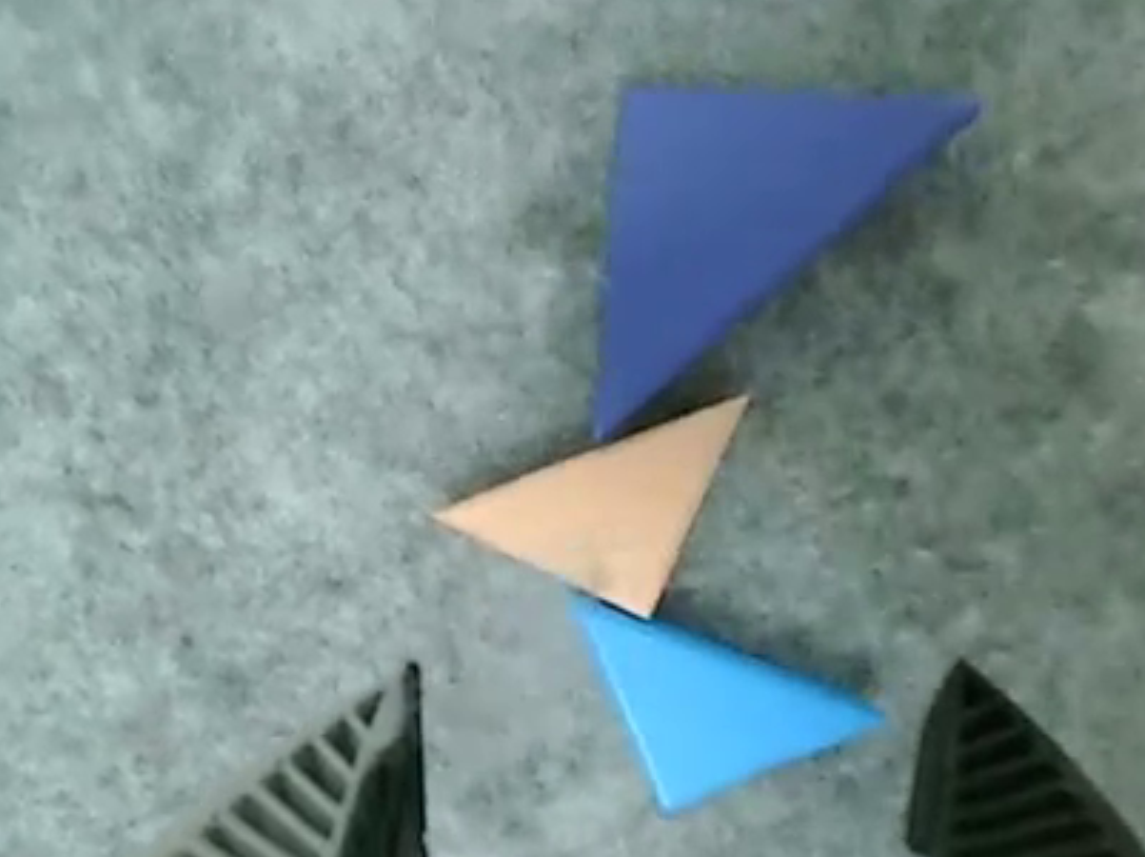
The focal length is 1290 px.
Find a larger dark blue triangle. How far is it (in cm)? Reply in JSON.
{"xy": [723, 207], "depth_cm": 17.2}
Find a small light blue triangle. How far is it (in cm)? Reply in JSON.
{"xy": [706, 707], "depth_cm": 17.8}
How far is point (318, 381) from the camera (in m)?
0.19
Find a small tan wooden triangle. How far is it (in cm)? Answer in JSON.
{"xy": [615, 509], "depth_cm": 17.9}
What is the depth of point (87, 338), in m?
0.19
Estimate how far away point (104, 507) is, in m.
0.19
